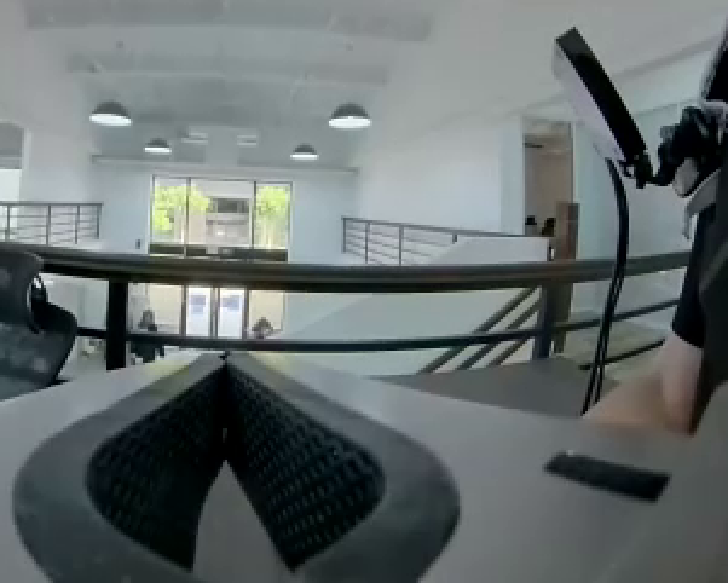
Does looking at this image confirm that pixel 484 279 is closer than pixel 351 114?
Yes

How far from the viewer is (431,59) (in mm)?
4513

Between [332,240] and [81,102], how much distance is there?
18.765 feet

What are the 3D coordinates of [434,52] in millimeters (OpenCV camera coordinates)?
(1152, -3088, 4443)

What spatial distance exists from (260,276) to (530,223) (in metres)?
5.269

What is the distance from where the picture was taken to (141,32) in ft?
11.534

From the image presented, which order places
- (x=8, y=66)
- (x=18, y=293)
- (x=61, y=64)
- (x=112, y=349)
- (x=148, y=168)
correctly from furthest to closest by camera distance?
(x=148, y=168), (x=61, y=64), (x=8, y=66), (x=112, y=349), (x=18, y=293)

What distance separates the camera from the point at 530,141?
17.605 ft

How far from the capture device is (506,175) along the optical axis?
439.6 cm

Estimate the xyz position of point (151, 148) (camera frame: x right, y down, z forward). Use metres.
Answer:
(-4.046, -2.649, 5.896)

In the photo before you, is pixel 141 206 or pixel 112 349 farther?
pixel 141 206

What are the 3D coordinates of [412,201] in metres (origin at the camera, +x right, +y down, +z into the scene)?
(0.818, -1.406, 6.078)

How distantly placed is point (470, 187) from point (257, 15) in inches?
141.07

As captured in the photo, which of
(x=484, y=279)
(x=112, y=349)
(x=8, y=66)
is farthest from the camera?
(x=8, y=66)

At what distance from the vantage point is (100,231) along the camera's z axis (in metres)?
5.975

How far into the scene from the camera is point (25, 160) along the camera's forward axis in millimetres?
3611

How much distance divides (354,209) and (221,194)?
2785 millimetres

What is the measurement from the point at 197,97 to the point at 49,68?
284.2 cm

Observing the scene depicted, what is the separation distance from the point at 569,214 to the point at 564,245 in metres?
0.283

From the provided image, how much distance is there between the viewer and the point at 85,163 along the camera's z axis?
5.385 metres

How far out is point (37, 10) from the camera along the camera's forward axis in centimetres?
250.1

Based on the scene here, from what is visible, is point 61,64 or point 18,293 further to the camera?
point 61,64

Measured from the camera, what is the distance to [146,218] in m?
6.397
